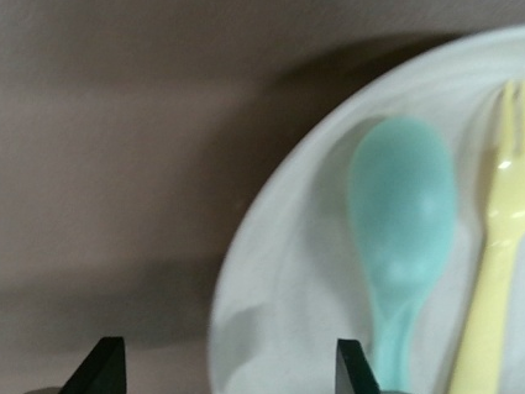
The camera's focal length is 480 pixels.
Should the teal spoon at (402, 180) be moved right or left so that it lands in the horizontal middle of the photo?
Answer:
left
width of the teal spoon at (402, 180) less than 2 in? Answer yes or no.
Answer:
yes
